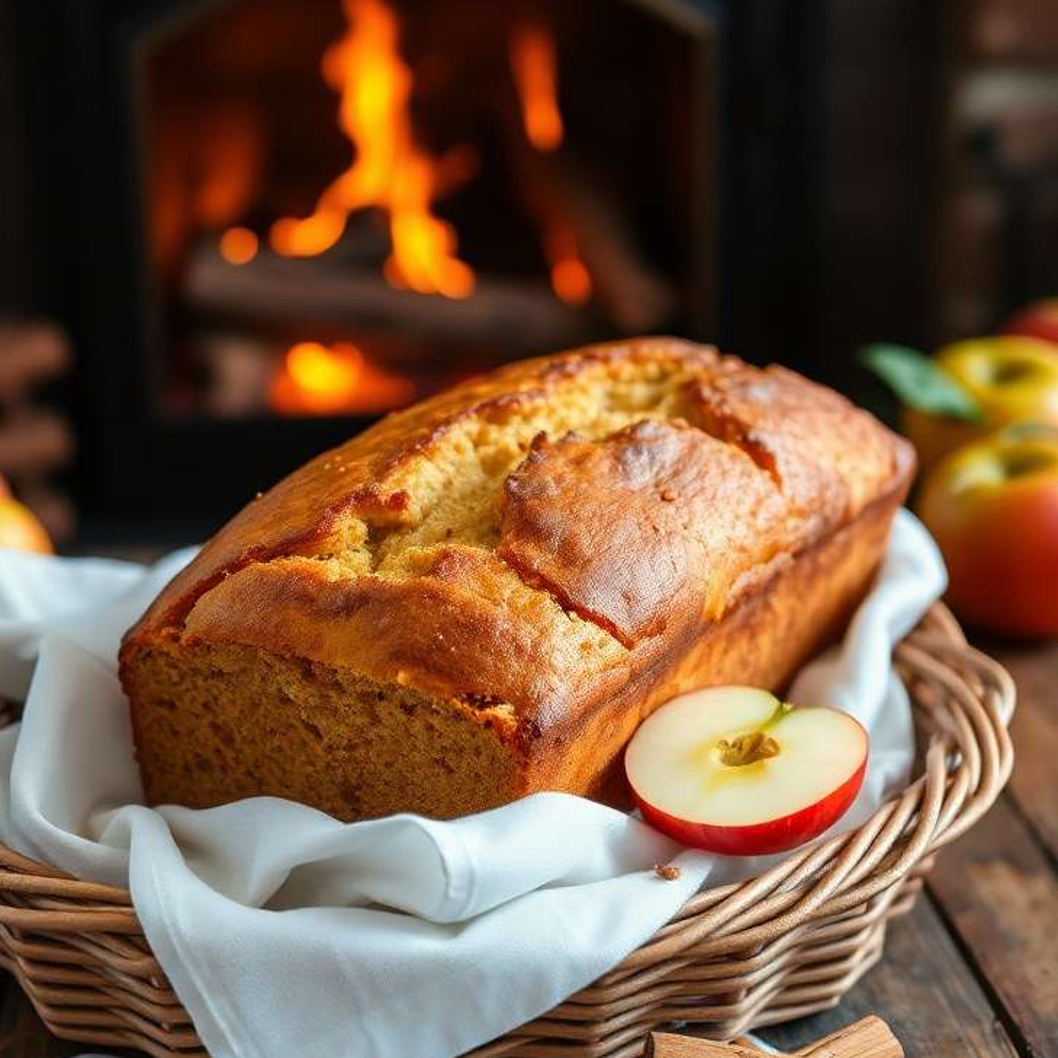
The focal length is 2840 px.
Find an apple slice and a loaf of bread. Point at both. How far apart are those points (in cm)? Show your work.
Apple slice: pixel (745, 769), depth ≈ 84.3 cm
Loaf of bread: pixel (513, 587), depth ≈ 84.9 cm
Offset across the image ≈ 8.8 cm
Depth offset = 84.9 − 84.3 = 0.6 cm
Distance = √(offset across the image² + depth offset²) = √(8.8² + 0.6²) = 8.8 cm
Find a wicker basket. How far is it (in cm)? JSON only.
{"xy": [558, 1048], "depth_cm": 79.4}
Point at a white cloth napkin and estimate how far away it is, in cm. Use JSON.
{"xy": [311, 886], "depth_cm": 82.4}
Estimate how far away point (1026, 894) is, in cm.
93.3
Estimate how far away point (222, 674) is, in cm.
86.5
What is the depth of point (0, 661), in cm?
95.7
